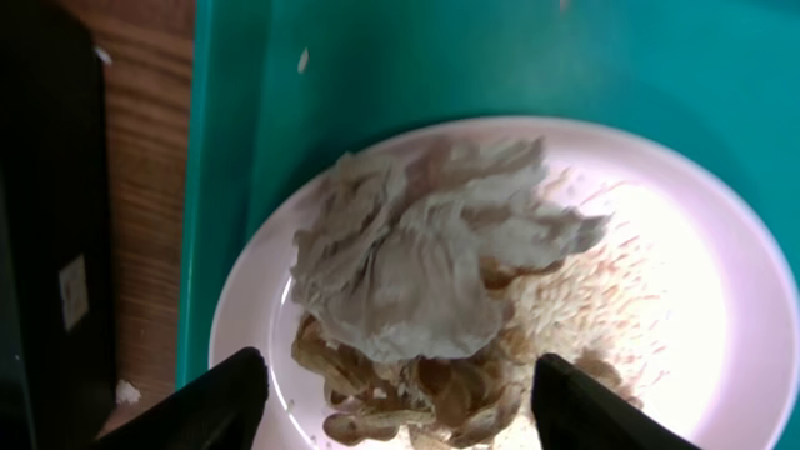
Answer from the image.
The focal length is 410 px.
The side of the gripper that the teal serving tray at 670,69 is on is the right.
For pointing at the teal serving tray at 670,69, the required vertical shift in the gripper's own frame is up.
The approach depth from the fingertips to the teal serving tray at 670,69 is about 0.052 metres.
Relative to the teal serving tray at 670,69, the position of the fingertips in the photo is lower.
